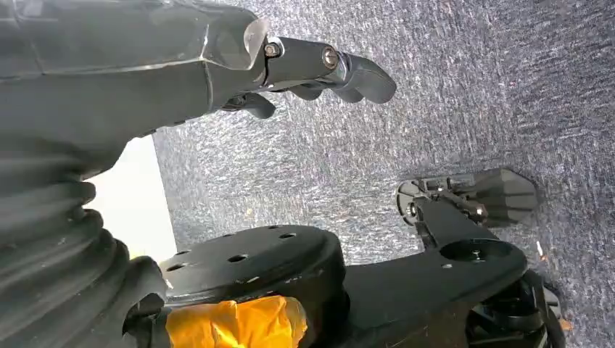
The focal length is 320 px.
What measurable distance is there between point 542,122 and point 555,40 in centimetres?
9.8

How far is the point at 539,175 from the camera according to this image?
0.400m

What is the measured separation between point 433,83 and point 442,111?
0.045m

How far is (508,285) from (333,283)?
0.302 ft

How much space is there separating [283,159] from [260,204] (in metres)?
0.130

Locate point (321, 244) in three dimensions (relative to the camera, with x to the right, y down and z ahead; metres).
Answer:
(0.006, 0.029, 0.133)

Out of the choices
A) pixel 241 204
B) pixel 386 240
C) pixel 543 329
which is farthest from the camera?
pixel 241 204

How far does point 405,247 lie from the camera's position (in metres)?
0.526

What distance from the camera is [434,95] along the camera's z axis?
47.0 centimetres

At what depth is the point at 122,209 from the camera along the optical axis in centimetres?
87.9

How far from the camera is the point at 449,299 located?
13.7 centimetres

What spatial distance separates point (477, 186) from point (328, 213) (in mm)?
273

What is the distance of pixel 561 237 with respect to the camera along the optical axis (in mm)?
393

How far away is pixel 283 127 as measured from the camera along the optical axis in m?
0.665

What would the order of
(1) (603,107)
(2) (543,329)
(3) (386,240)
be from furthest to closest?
(3) (386,240), (1) (603,107), (2) (543,329)

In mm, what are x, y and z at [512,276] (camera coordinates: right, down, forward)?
(102, 50, 155)

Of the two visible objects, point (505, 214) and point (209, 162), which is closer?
point (505, 214)

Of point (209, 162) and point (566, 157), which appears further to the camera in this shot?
point (209, 162)

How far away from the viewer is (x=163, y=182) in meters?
1.013

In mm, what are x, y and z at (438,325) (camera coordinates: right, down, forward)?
(55, 62, 130)

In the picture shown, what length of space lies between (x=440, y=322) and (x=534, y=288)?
0.218ft

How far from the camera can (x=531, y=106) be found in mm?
397

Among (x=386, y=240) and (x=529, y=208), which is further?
(x=386, y=240)
